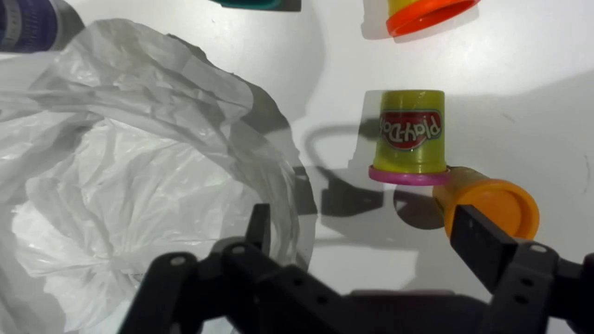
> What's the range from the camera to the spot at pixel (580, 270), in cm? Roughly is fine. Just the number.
11
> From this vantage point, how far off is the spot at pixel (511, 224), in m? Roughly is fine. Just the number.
0.20
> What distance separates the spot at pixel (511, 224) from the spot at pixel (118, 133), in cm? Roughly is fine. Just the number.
27
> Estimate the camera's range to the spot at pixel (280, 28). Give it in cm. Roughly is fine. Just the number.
23
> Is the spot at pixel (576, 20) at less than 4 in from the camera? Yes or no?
no
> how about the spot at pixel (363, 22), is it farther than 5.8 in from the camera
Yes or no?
yes
